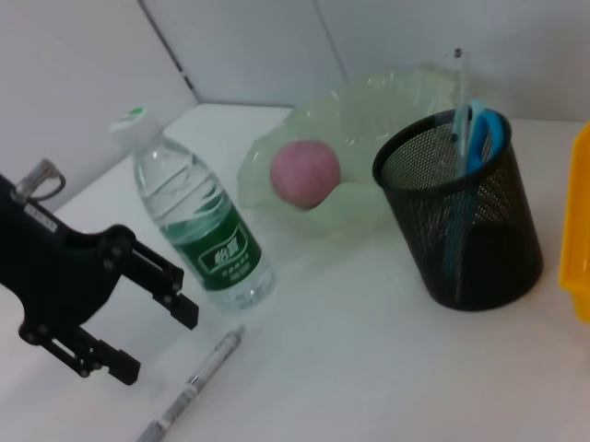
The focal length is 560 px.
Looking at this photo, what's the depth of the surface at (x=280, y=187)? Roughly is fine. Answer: 52 cm
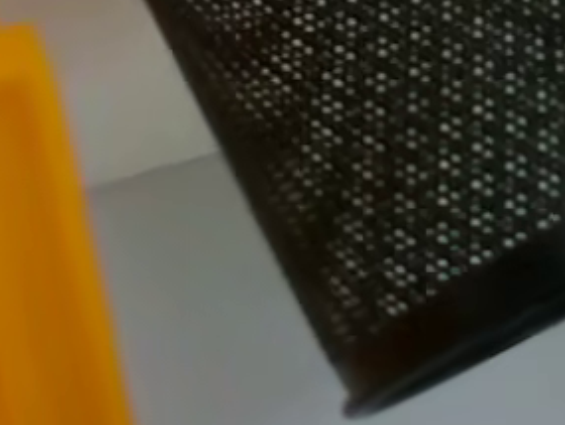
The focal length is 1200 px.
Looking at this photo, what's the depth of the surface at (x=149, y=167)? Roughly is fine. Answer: 38 cm
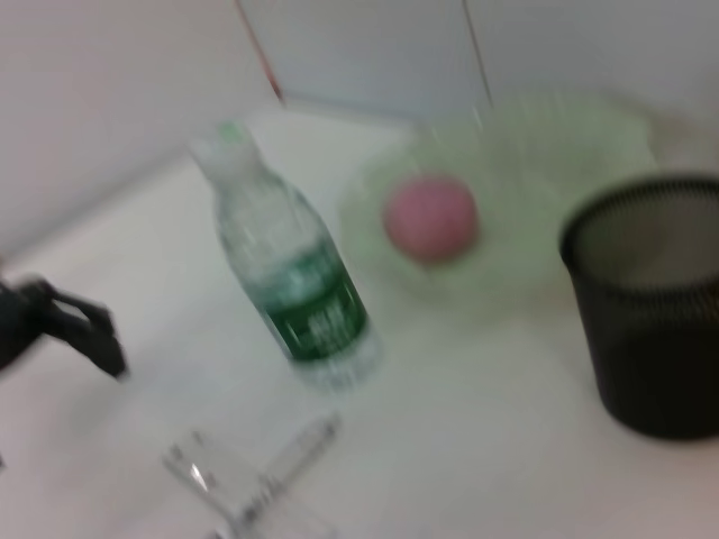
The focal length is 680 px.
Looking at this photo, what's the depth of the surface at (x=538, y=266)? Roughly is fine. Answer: 40 cm
